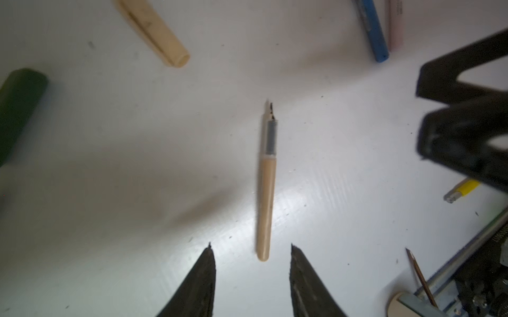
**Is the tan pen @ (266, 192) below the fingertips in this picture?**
No.

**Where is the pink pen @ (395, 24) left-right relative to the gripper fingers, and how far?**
Roughly 14.5 centimetres to the right for the pink pen @ (395, 24).

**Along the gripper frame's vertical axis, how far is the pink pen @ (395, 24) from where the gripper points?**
Around 12.0 centimetres up, I think.

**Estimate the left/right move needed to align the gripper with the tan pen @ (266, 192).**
1.3 centimetres to the right, approximately.

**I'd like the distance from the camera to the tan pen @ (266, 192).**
It's roughly 15.3 centimetres from the lens.

